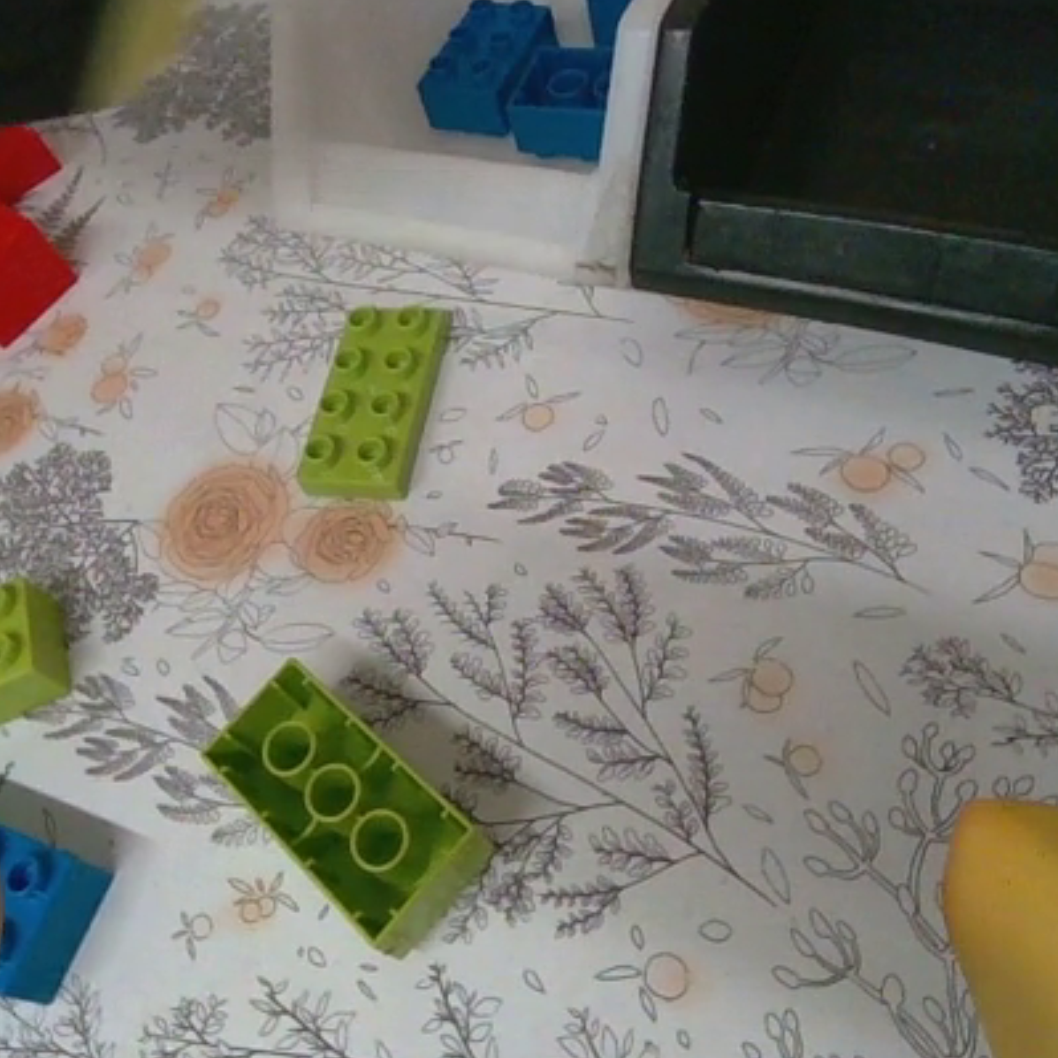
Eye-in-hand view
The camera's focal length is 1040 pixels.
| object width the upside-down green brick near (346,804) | 1.2 inches |
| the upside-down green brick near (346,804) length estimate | 2.6 inches |
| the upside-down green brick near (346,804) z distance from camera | 9.5 inches |
